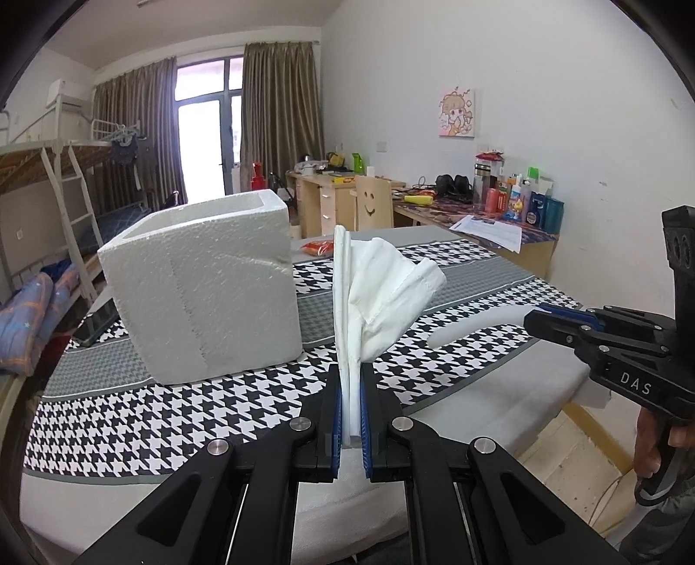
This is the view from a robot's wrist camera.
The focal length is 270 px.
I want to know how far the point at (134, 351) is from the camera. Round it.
~28 centimetres.

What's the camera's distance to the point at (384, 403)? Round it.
~9 centimetres.

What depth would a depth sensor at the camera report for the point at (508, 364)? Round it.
~27 centimetres.

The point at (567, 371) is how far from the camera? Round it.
~25 centimetres.

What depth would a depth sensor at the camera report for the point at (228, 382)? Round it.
~25 centimetres.

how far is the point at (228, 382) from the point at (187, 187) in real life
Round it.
~384 centimetres.

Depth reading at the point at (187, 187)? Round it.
~297 centimetres.

